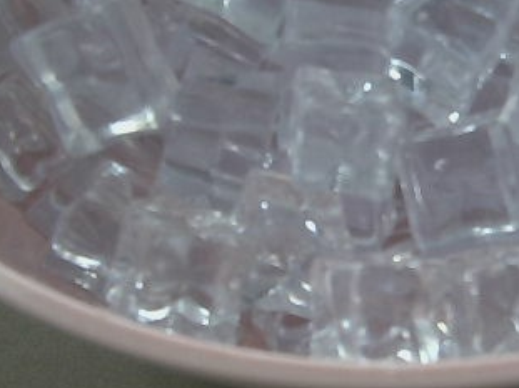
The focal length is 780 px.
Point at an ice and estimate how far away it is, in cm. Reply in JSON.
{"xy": [102, 74], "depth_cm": 15.3}
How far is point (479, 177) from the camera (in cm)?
14.9
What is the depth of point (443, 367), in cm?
9.1
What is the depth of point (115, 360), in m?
0.188
